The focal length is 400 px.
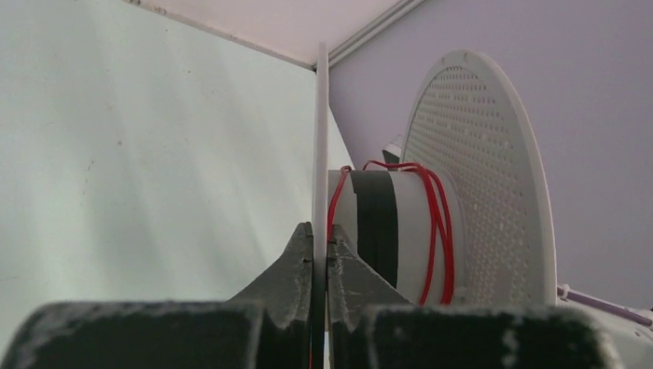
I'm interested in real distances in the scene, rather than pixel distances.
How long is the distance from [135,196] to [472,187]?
0.436m

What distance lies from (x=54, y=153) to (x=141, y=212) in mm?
111

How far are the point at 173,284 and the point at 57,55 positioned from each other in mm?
312

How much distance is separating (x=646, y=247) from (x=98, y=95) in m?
0.920

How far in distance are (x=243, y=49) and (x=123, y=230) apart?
49.3 centimetres

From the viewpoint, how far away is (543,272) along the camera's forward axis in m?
0.113

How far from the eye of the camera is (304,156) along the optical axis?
0.826 metres

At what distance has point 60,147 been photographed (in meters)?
0.436

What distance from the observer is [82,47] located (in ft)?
1.686

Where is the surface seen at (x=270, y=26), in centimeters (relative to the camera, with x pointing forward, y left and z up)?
(83.7, 11.9, 33.2)

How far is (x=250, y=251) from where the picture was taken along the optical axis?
59.4 cm

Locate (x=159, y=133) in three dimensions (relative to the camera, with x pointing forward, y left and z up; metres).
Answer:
(0.554, 0.231, 0.071)

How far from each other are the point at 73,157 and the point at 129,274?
0.144m

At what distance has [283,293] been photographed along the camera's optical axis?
0.082 m

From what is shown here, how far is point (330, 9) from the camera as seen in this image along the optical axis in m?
0.861

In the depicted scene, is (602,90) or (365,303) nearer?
(365,303)

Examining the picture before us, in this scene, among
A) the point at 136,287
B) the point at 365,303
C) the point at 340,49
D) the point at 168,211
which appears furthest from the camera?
the point at 340,49

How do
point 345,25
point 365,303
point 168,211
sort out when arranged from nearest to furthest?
1. point 365,303
2. point 168,211
3. point 345,25

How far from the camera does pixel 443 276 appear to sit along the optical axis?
0.545ft

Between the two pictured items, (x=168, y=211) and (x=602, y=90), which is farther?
(x=602, y=90)

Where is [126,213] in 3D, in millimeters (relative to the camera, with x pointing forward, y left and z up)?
(465, 233, -34)

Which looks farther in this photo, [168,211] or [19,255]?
[168,211]

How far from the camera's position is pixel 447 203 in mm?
172
